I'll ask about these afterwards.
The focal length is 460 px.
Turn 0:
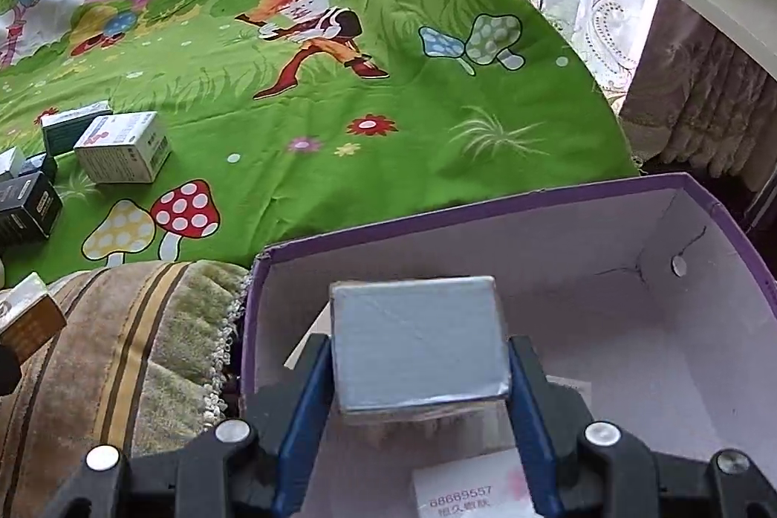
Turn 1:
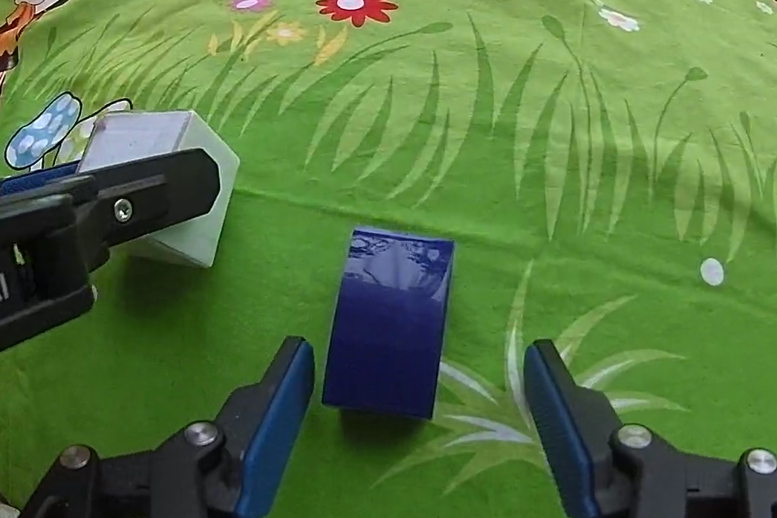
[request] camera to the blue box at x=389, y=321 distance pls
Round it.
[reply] The blue box at x=389, y=321 sits 0.11 metres from the camera.
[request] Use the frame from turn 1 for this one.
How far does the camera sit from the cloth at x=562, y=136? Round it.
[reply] The cloth at x=562, y=136 appears at a camera distance of 0.16 metres.
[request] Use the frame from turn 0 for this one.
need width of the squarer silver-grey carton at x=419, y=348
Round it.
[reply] The squarer silver-grey carton at x=419, y=348 is approximately 0.04 metres in width.
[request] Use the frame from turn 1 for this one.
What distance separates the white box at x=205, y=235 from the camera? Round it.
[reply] The scene depth at the white box at x=205, y=235 is 0.13 metres.
